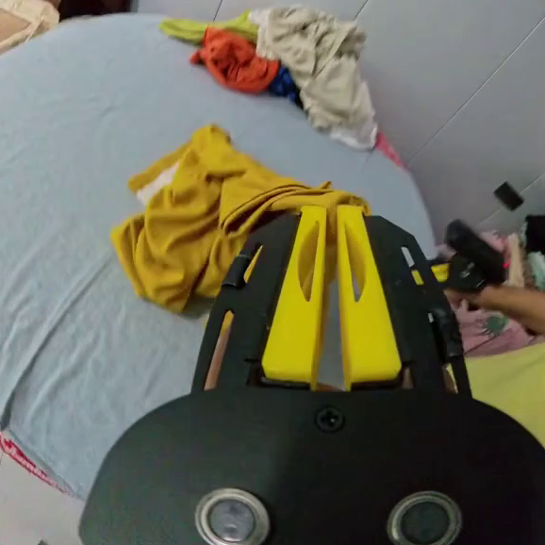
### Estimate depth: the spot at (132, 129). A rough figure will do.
The depth of the spot at (132, 129) is 43 cm.

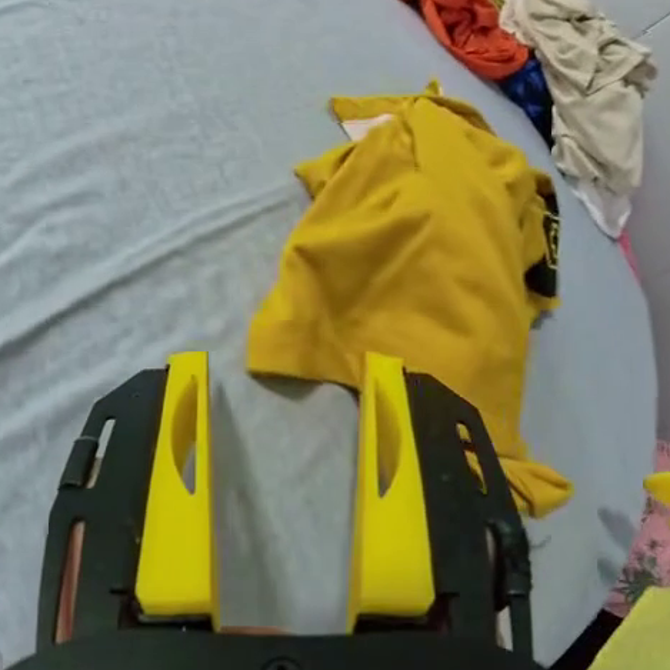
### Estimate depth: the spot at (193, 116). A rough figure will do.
The depth of the spot at (193, 116) is 24 cm.

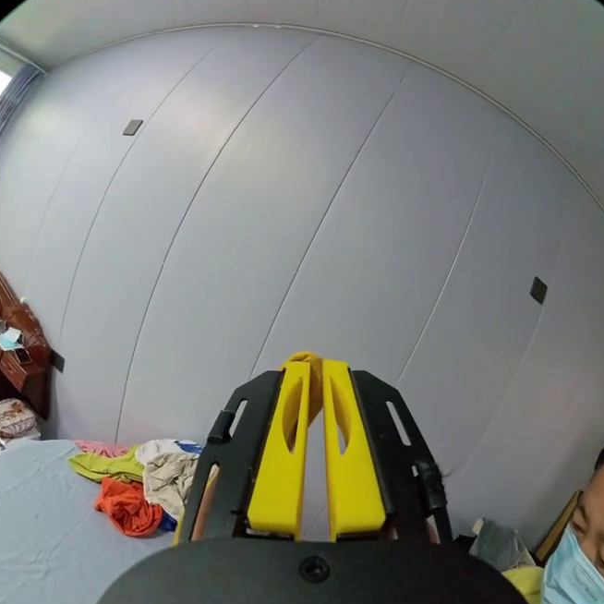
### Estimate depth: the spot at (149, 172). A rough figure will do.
The depth of the spot at (149, 172) is 108 cm.

